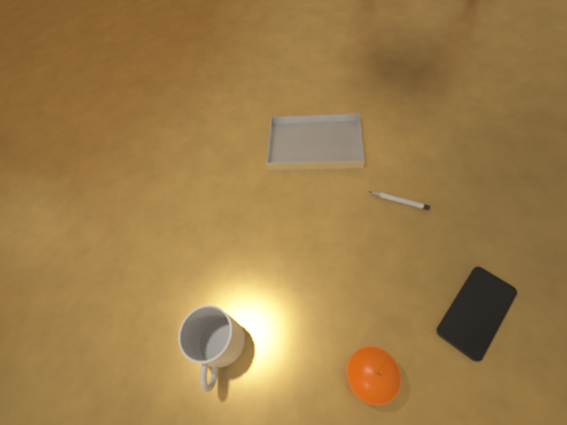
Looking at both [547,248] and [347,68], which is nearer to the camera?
[547,248]

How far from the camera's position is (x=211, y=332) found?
0.535 m

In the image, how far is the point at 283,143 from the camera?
75.0 centimetres

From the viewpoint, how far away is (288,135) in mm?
764

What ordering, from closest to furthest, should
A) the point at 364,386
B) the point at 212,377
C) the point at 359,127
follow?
the point at 364,386 → the point at 212,377 → the point at 359,127

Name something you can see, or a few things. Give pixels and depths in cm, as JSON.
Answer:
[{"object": "tray", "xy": [315, 142], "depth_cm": 74.2}, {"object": "pen", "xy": [402, 200], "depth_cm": 62.5}, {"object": "phone", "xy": [477, 313], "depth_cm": 50.2}, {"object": "mug", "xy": [210, 340], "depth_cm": 52.8}]

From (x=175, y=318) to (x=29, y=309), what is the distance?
0.310 meters

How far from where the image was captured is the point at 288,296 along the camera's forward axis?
0.558m

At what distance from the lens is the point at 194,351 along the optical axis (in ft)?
1.601

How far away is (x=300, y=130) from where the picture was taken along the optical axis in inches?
30.22

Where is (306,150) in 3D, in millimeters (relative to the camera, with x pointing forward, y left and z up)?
(732, -58, 153)

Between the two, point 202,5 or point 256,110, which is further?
point 202,5

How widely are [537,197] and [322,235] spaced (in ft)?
1.461

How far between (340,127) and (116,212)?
58.3 cm

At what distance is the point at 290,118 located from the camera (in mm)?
770

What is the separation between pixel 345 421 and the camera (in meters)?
0.452

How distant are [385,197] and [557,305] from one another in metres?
0.337

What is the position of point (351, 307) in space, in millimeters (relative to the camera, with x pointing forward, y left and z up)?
(536, -122, -171)
